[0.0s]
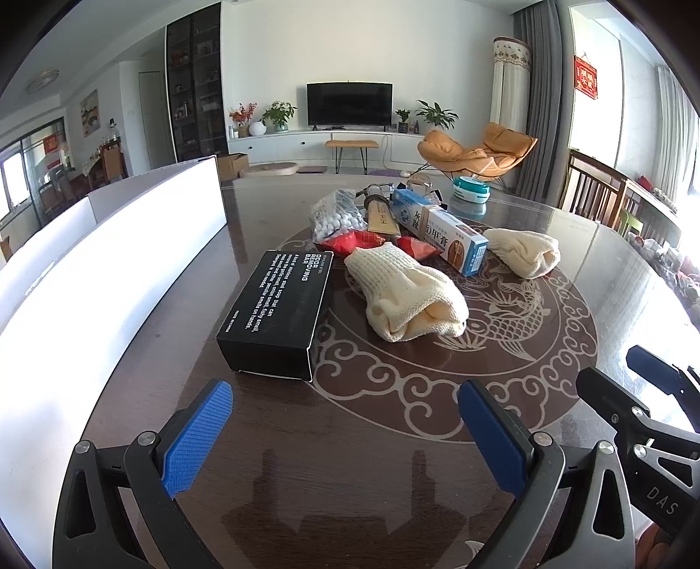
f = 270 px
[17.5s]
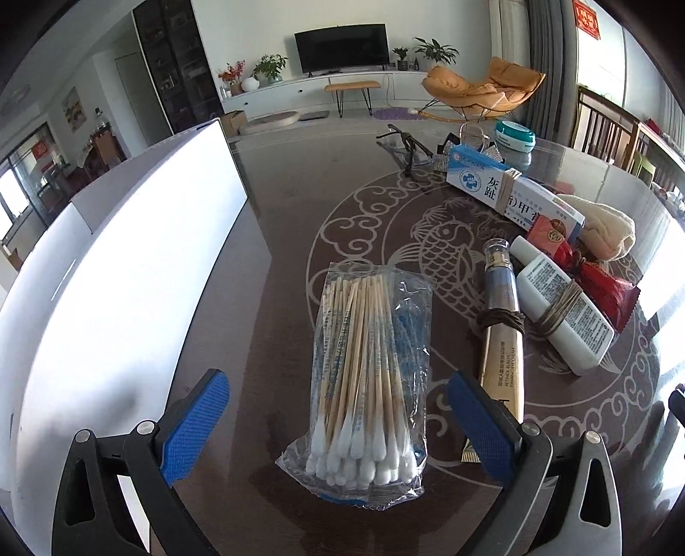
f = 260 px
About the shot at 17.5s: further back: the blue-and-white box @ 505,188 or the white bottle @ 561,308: the blue-and-white box
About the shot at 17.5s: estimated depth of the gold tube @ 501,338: 122mm
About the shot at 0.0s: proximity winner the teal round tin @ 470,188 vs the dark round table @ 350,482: the dark round table
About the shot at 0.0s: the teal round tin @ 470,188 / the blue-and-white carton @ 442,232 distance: 239mm
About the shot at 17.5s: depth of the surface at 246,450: 122mm
